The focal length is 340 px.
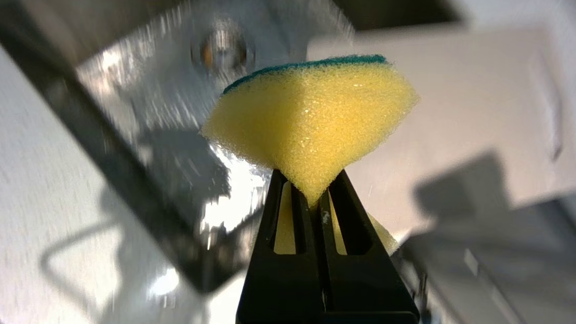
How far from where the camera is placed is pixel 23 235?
0.34 meters

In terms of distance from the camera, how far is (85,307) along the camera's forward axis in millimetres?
350

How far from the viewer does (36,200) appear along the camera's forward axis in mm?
348

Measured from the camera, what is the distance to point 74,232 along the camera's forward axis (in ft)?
1.16

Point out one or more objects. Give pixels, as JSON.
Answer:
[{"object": "wet sink", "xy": [165, 93]}, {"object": "cutting board", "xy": [465, 114]}, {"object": "yellow sponge", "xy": [310, 124]}]

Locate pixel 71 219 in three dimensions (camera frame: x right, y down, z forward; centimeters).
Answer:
(-23.5, 6.2, 35.4)

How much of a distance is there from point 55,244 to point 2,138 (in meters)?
0.12

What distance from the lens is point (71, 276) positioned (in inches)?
13.83

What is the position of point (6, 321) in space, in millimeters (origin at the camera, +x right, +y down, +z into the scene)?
(-287, 163, 331)

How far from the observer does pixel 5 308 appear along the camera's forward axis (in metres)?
0.33

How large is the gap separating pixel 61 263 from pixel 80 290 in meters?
0.04

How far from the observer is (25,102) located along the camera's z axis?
355 mm

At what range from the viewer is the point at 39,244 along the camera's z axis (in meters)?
0.35
